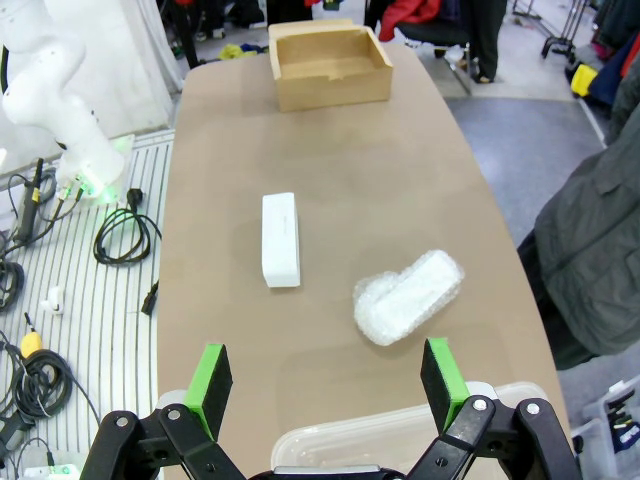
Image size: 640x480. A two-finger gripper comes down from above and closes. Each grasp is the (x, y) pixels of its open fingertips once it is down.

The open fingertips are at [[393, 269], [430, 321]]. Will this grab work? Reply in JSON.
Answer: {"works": true}

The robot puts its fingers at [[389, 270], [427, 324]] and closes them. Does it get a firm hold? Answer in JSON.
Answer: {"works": true}

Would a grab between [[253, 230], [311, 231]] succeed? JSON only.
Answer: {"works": true}

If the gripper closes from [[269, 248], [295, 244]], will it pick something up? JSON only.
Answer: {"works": false, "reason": "too_narrow"}

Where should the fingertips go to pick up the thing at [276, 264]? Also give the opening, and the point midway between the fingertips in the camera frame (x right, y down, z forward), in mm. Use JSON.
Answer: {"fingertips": [[259, 242], [306, 238]], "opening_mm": 69, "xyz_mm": [-56, -11, 537]}

